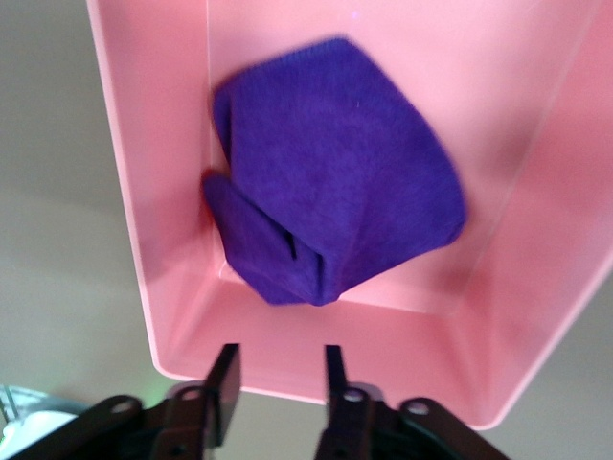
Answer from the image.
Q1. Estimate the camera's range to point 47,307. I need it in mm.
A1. It's roughly 396 mm from the lens.

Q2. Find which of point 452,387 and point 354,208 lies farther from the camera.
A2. That's point 452,387.

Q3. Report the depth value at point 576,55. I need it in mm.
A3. It's 223 mm away.

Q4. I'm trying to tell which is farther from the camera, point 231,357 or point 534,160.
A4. It's point 534,160.

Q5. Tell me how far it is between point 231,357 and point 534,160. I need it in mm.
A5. roughly 235 mm

